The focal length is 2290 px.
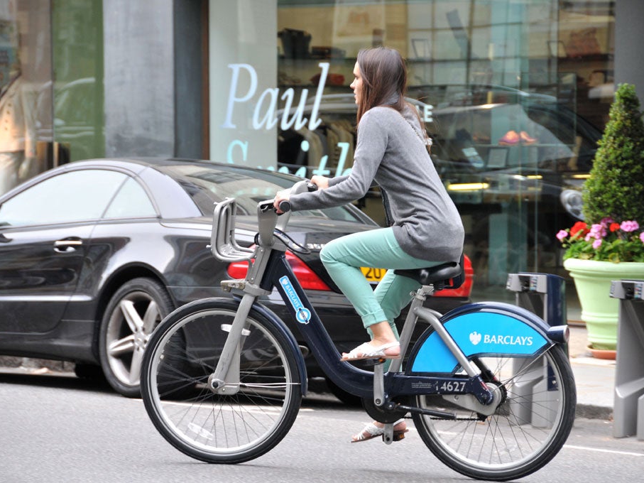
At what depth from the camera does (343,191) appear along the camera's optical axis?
918 centimetres

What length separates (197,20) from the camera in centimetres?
2434

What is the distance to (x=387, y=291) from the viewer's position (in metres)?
9.78

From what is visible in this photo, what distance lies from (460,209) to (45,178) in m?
7.87

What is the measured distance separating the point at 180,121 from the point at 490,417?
1479 centimetres

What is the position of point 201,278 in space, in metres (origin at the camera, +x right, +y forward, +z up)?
(-0.68, 12.92, -0.21)

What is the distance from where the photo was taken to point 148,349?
9.97 meters

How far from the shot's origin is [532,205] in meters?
21.6

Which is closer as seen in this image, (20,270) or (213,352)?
(213,352)

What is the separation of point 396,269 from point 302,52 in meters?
14.4

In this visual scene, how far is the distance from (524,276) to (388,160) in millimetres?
3839

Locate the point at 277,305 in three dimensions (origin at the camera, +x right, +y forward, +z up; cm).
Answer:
(-24, 1240, -35)

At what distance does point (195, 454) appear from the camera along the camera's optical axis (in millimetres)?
9957

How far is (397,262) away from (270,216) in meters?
0.57

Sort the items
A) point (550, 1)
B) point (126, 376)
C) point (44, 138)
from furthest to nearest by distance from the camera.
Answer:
1. point (44, 138)
2. point (550, 1)
3. point (126, 376)

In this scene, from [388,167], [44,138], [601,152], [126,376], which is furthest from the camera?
[44,138]

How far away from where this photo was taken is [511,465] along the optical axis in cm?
931

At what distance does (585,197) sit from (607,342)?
1.19 m

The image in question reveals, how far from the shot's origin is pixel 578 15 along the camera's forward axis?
69.0ft

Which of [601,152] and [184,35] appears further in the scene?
[184,35]

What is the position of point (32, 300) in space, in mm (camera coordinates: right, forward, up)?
(-1823, 14418, -373)

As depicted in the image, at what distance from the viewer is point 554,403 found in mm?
9065
